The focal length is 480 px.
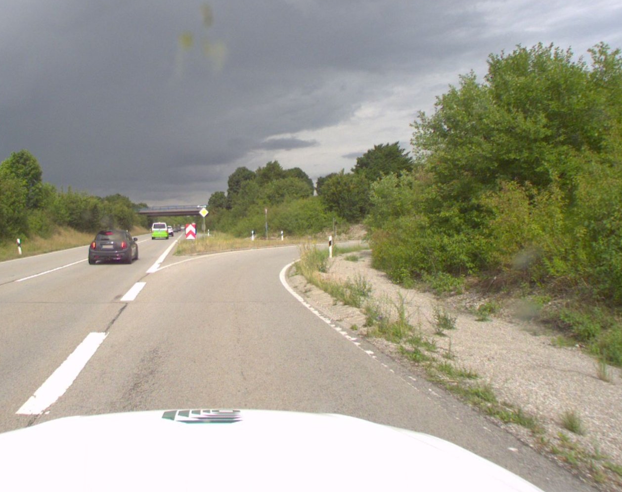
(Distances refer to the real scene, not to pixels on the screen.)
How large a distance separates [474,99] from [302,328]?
8715 mm

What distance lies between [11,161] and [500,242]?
42.2m

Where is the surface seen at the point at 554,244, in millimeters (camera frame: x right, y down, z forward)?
(4089, -43, 9805)

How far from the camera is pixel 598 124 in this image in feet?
40.8

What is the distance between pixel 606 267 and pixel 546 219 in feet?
5.68

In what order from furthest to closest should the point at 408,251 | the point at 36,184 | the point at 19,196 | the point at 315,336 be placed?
the point at 36,184, the point at 19,196, the point at 408,251, the point at 315,336

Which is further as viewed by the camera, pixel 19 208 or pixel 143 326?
pixel 19 208

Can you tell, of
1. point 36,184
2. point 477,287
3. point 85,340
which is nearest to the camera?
point 85,340

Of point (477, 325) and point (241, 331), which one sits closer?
point (241, 331)

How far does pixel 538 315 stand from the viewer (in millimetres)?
9171

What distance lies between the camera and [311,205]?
50.6 metres

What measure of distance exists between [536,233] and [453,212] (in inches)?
113

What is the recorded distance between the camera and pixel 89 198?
198 feet

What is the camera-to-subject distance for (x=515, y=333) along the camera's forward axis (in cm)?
856

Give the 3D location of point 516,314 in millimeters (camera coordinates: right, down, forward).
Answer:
(3396, 1158, 9587)

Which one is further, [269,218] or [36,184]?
[269,218]

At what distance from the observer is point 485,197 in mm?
12188

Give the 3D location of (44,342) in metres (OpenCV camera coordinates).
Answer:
(-3.47, 1.27, 5.68)

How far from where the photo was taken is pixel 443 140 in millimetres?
14268

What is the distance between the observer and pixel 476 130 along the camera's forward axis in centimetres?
1292

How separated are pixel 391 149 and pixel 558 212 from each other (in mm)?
53780

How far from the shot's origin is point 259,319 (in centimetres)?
765

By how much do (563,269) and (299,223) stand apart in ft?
133
